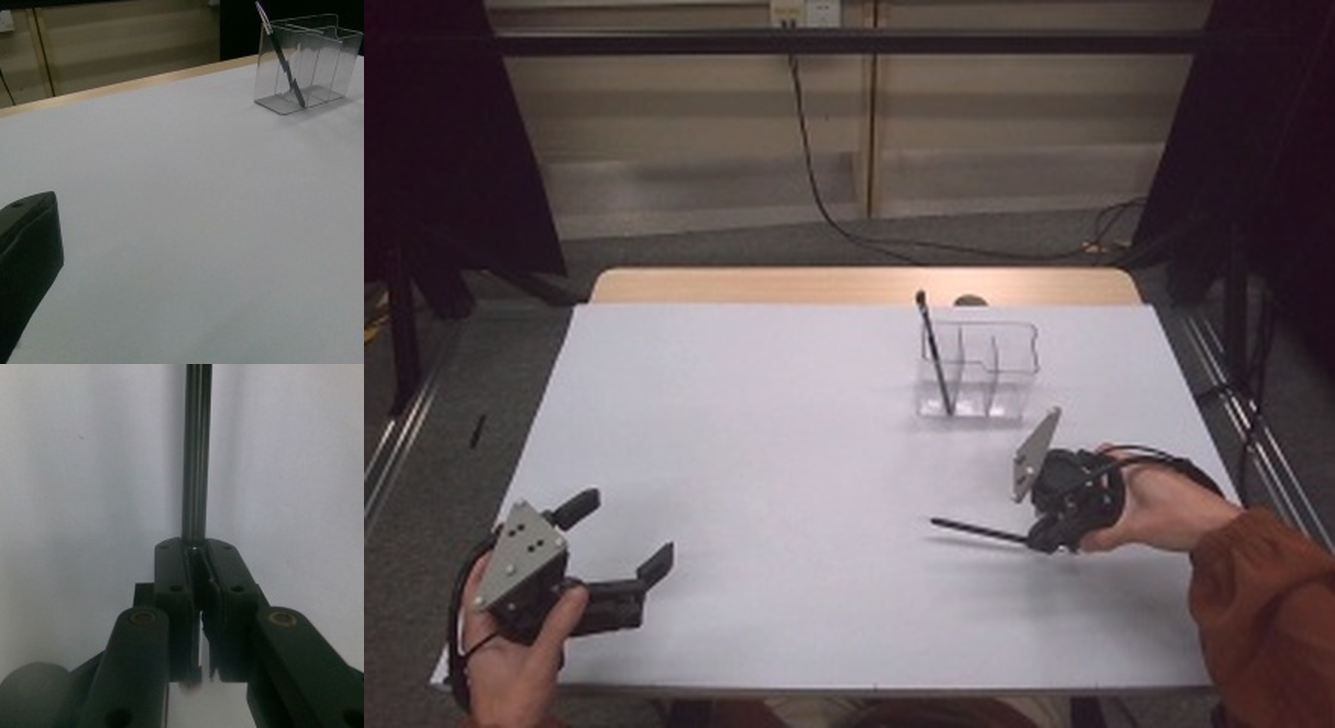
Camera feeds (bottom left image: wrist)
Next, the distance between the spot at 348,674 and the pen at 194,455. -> 2.4 inches.
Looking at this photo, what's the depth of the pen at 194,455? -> 3.5 inches.
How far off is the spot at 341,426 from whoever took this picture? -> 4.7 inches.
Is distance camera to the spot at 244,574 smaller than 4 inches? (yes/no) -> Yes.
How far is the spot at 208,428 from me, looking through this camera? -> 3.5 inches.
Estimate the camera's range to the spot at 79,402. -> 4.5 inches.
